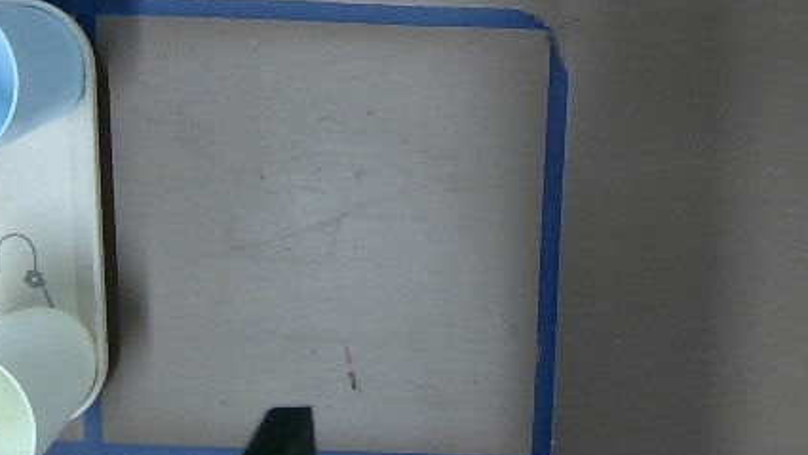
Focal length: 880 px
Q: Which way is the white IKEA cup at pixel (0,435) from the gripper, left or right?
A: For the white IKEA cup at pixel (0,435), it's left.
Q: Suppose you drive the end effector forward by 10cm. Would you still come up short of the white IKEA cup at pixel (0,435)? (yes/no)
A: yes
